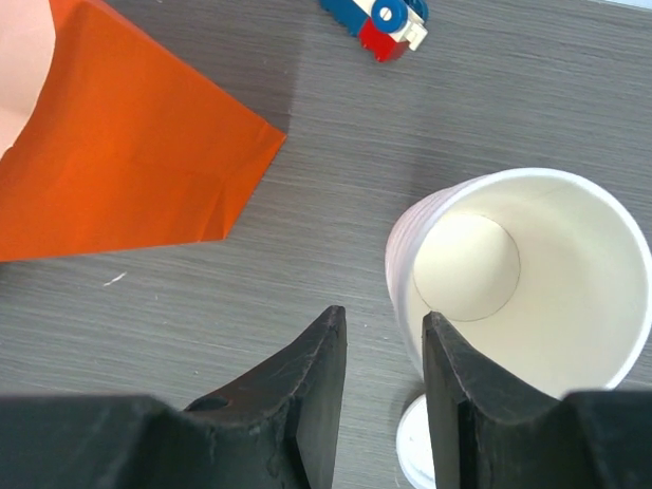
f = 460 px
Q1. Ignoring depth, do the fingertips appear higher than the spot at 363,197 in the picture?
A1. no

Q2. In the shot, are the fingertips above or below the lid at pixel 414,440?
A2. above

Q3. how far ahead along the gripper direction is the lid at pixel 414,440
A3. 50 millimetres

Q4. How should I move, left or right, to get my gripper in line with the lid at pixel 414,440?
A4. right

